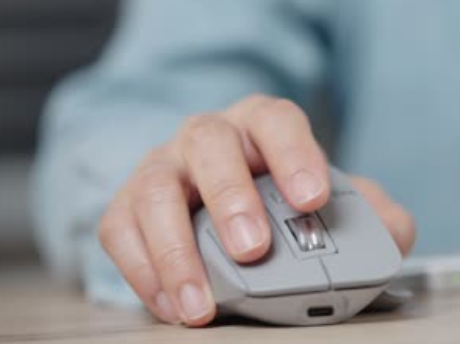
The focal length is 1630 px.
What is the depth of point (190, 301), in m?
0.641
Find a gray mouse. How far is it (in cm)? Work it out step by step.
Location: (305, 260)
Endpoints: (208, 277), (395, 243)
Apparent size = √((395 − 208)² + (277 − 243)²) = 190 px
Real size ≈ 7.3 cm
Depth = focal length × real size / apparent size = 1630 × 7.3 / 190 = 62.6 cm
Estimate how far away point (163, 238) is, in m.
0.653
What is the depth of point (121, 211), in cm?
69.5
